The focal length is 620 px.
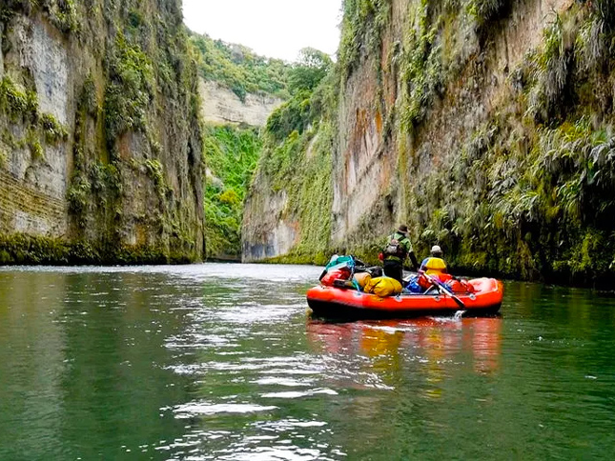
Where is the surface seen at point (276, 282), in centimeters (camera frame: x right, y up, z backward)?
(-92, -152, -1814)

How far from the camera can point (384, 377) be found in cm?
471

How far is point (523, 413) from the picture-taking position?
376 centimetres

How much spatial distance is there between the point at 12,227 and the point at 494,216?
17.5m

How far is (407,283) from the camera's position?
32.6 feet

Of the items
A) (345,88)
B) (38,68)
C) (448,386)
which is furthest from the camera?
(345,88)

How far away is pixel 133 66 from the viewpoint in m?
37.0

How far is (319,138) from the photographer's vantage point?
57.8 meters

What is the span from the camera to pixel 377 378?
4.68m

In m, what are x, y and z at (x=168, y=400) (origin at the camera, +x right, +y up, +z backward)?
(-0.90, -1.10, -4.02)

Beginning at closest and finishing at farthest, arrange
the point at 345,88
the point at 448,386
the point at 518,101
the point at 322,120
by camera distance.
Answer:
the point at 448,386
the point at 518,101
the point at 345,88
the point at 322,120

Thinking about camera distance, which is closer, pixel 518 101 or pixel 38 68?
pixel 518 101

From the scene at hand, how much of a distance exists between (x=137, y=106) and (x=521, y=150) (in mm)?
26401

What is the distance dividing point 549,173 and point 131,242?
88.2ft

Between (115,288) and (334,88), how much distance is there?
127 ft

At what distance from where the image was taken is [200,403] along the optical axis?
398 centimetres

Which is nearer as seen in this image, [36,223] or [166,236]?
[36,223]

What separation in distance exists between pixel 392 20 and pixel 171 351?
27268mm

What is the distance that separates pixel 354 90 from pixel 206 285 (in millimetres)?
27410

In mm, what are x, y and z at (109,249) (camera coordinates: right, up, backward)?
(-10402, -975, -32476)

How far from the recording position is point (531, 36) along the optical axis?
1549 cm

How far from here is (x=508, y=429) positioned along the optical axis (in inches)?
136

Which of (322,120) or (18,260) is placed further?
(322,120)
